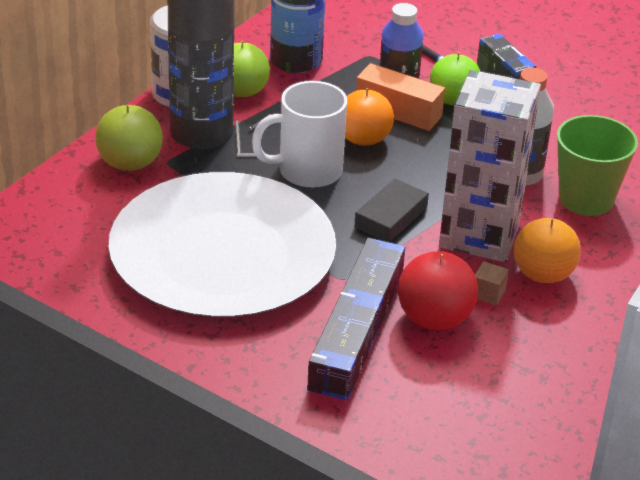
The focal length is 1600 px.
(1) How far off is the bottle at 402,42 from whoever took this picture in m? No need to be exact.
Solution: 2.0 m.
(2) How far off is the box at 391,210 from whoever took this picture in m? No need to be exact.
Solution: 1.8 m.
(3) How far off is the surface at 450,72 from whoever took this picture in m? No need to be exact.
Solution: 1.9 m.
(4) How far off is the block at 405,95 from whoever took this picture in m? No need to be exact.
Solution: 1.9 m.
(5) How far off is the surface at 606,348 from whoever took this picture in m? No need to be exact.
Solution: 1.6 m.
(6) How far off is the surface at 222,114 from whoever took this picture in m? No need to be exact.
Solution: 1.9 m.
